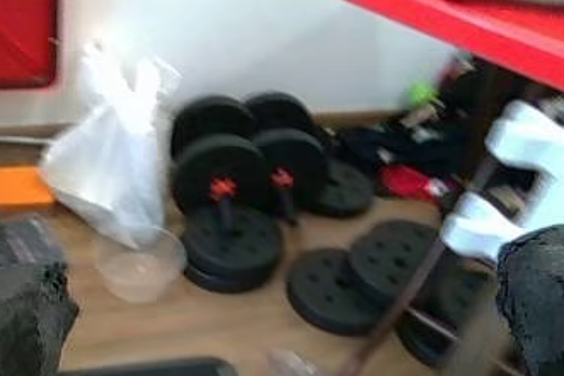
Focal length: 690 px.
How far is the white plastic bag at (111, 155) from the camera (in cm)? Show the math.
Actual size ~ 28.7 cm
Edge pixels: (93, 227), (129, 84)
Apparent size = sqrt((129 - 93)**2 + (227 - 84)**2) = 147 px
Distance from the camera = focal length * actual size / apparent size = 690 * 28.7 / 147 = 134.7 cm
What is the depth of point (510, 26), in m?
0.555
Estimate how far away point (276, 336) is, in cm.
121.6
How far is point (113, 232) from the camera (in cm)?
133.2
